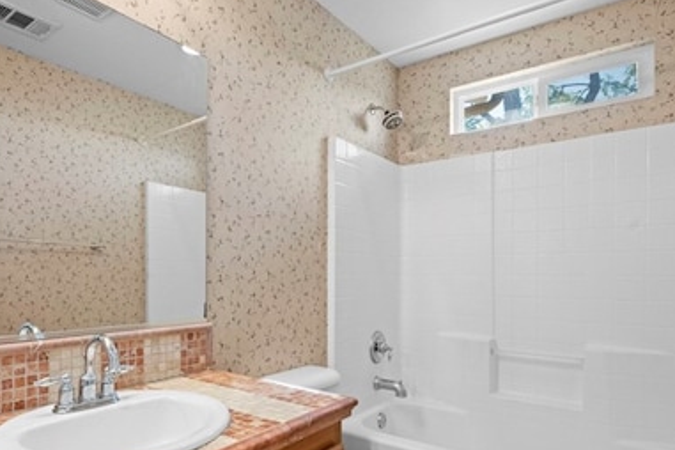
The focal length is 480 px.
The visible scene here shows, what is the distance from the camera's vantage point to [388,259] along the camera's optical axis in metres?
2.87

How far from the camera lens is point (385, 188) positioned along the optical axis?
2.87 metres

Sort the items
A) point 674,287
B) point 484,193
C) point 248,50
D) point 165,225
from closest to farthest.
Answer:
point 165,225 < point 248,50 < point 674,287 < point 484,193

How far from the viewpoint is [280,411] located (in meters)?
1.15

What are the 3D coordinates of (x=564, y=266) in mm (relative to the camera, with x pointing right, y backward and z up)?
(1105, -2609, -229)

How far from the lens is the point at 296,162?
86.5 inches

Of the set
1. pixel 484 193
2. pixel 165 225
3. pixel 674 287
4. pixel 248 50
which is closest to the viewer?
pixel 165 225

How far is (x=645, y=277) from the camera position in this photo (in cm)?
245

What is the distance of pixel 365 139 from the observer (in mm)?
2796

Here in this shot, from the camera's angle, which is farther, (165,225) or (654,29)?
(654,29)

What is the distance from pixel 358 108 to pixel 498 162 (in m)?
0.81

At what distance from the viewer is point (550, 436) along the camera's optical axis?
8.16 ft

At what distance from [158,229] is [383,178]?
5.29ft

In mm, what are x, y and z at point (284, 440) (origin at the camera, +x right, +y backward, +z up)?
(-120, -1017, -481)

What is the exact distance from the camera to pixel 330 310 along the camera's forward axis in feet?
7.62

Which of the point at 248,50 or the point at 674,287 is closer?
the point at 248,50

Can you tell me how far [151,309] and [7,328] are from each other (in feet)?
1.45

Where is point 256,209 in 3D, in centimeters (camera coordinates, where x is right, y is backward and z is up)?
(-34, -193, 5)

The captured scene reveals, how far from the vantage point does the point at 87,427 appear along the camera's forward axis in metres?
1.03

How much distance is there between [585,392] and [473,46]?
194 cm

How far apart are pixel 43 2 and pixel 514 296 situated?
2.44 metres

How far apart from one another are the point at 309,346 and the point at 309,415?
1070mm

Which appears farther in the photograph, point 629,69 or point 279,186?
point 629,69
